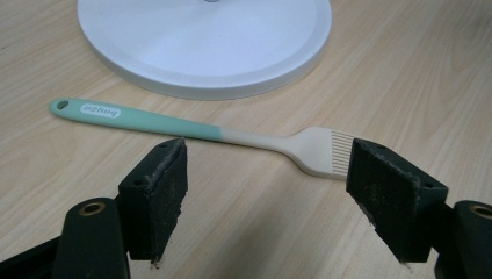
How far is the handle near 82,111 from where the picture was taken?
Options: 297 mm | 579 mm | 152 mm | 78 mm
152 mm

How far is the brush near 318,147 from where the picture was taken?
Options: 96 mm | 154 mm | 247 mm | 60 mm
154 mm

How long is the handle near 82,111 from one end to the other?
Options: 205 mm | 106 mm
106 mm

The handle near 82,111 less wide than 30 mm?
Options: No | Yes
Yes

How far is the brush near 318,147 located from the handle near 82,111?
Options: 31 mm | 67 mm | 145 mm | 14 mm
145 mm

